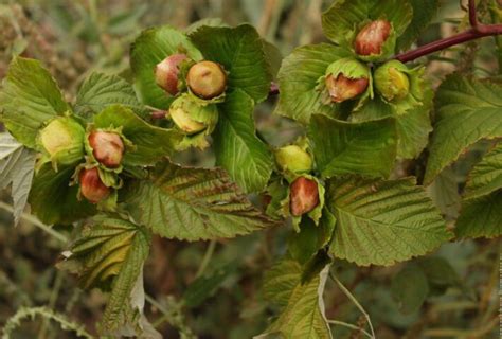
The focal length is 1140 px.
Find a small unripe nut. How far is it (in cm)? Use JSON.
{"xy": [63, 140], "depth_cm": 50.4}
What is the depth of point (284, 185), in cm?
52.7
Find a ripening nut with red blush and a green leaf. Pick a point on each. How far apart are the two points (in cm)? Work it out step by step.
Ripening nut with red blush: pixel (168, 73), depth ≈ 52.5 cm
Green leaf: pixel (193, 204), depth ≈ 52.9 cm
Gap in the image plane ≈ 6.2 cm
Depth gap = 52.9 - 52.5 = 0.4 cm
Straight-line distance = √(gap in the image plane² + depth gap²) = √(6.2² + 0.4²) = 6.2 cm
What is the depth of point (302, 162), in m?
0.521
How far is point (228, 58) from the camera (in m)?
0.526
